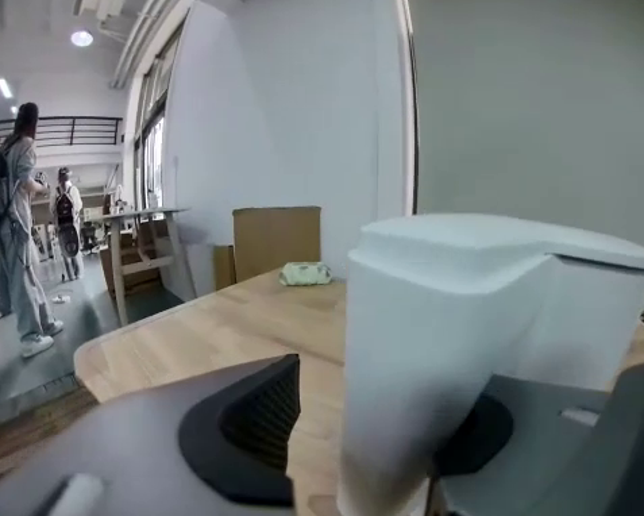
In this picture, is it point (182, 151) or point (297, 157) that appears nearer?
point (297, 157)

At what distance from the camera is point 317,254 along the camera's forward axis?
0.947m

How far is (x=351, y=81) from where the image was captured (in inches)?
27.01

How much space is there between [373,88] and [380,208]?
48.8 cm

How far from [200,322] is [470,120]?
1.165 meters

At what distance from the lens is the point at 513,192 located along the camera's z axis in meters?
0.587

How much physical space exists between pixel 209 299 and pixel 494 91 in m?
1.327

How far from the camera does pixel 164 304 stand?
152.6cm

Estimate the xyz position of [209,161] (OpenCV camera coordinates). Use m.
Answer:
(-0.830, -0.700, 1.343)

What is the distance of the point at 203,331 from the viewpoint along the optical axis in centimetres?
41.9

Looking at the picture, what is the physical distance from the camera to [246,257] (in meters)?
1.210

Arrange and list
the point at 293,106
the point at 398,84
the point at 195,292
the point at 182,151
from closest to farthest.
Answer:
the point at 398,84 < the point at 293,106 < the point at 195,292 < the point at 182,151

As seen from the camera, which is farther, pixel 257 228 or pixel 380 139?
pixel 257 228

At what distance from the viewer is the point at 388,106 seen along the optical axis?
2.052ft

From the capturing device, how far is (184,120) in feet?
5.032

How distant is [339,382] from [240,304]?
37.7 cm

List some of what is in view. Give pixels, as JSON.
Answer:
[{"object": "hall", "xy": [16, 235]}, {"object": "handle", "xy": [434, 376]}]

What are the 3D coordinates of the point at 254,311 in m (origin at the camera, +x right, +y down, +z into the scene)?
(-0.178, 0.139, 0.520)
